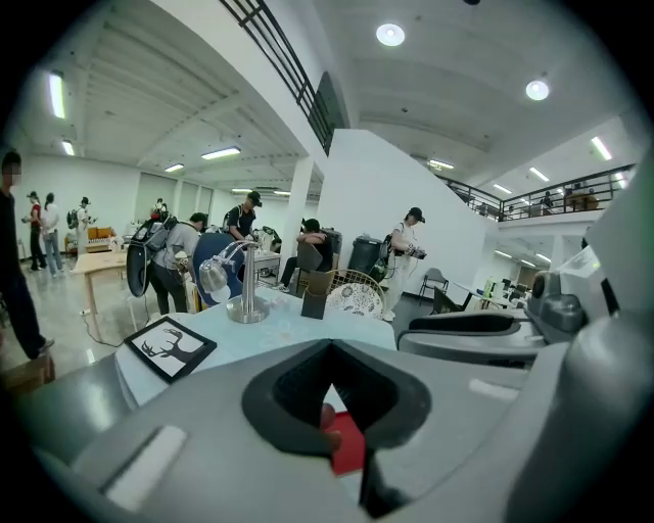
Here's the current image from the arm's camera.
Prompt: Seen from the camera, which is farther off, the spot at pixel (370, 307) or the spot at pixel (394, 355)?
Response: Comparing how far the spot at pixel (370, 307) and the spot at pixel (394, 355) are from the camera, the farther is the spot at pixel (370, 307).

Prompt: Judge whether the spot at pixel (265, 165) lies more than 200 cm away from the camera.
Response: Yes.

Prompt: I need the actual distance from the spot at pixel (216, 343) to the spot at pixel (220, 190), not the on-screen one.
Response: In the real scene, the spot at pixel (216, 343) and the spot at pixel (220, 190) are separated by 606 cm, point to point.

Prompt: Tell me the distance from the viewpoint to the spot at pixel (220, 190).
Response: The distance between the lens and the spot at pixel (220, 190) is 443 cm.

Prompt: camera to the spot at pixel (412, 196) distance pls
Response: The z-distance from the camera to the spot at pixel (412, 196) is 279 cm.

Prompt: Range to the spot at pixel (320, 231)?
Response: Seen from the camera, the spot at pixel (320, 231) lies at a depth of 204 cm.

Prompt: Along the viewing direction, how far away is the spot at pixel (216, 343)?
Response: The photo places the spot at pixel (216, 343) at a depth of 30 cm.

Prompt: how far away is the spot at pixel (370, 307) from the spot at pixel (320, 231)
Response: distance from the spot at pixel (320, 231) to the spot at pixel (370, 307) is roughly 136 cm

